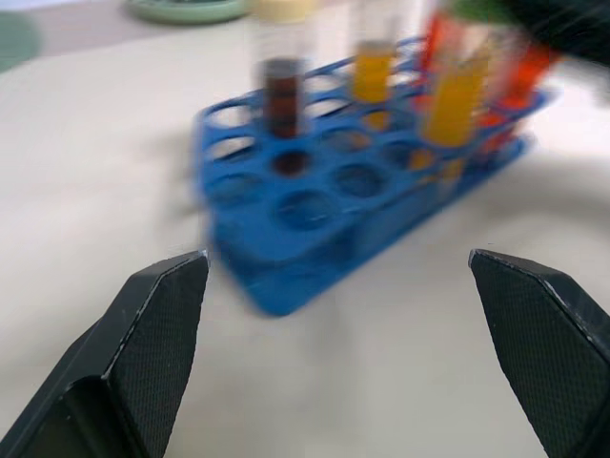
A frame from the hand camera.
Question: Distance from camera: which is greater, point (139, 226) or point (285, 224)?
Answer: point (139, 226)

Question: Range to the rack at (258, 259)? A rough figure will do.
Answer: 16 centimetres

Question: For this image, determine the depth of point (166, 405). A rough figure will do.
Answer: 7 centimetres

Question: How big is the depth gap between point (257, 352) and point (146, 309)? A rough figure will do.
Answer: 10 centimetres

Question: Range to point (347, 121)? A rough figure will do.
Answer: 23 centimetres

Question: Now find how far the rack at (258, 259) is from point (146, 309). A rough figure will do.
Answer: 9 centimetres

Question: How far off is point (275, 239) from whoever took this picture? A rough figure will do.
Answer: 16 centimetres

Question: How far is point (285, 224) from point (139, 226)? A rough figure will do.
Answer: 10 centimetres

